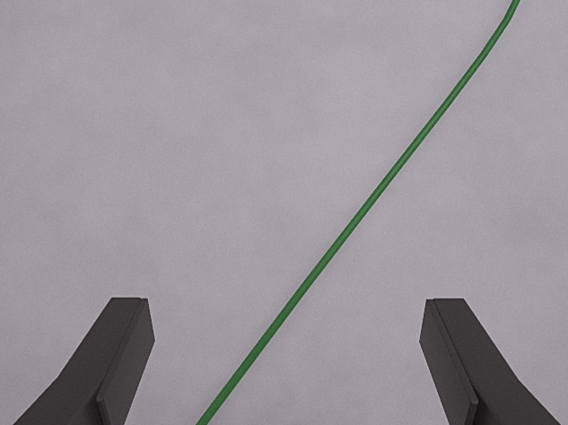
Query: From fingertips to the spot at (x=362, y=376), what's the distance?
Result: About 8.1 centimetres
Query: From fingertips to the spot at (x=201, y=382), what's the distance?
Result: About 8.0 centimetres
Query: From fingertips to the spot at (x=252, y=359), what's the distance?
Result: About 6.9 centimetres
